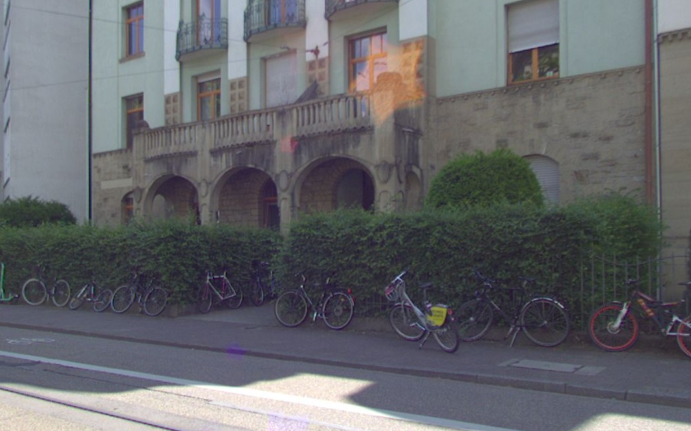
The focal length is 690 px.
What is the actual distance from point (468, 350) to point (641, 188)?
493 centimetres

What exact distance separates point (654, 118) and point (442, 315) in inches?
330

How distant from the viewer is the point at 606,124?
16213 millimetres

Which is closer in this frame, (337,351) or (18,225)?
(337,351)

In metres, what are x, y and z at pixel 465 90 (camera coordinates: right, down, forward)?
(2.96, -3.05, 18.04)

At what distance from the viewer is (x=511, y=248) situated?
10.9 meters

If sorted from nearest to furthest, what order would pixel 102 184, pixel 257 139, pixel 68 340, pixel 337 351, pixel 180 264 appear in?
pixel 337 351 < pixel 68 340 < pixel 180 264 < pixel 257 139 < pixel 102 184

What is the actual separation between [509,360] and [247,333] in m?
5.10

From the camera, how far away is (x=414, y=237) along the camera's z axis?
11810 millimetres

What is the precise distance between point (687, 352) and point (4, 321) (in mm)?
13334

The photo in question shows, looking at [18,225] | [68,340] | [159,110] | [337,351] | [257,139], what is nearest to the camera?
[337,351]

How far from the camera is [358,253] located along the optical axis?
12.7 meters

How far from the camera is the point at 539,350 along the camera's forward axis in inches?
399

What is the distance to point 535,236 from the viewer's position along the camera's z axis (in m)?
10.8

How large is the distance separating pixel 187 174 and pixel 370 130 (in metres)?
6.46

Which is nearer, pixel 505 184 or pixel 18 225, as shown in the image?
pixel 505 184

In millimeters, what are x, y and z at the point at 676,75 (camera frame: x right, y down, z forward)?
(6715, -2780, 15322)

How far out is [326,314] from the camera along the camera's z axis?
12645mm

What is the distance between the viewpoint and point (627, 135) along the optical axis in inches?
628

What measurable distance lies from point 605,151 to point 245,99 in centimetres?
1055

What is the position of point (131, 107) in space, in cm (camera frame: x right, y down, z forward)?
(-823, -404, 2577)

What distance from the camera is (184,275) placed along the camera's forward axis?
49.7 ft

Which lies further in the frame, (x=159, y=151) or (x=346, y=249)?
(x=159, y=151)
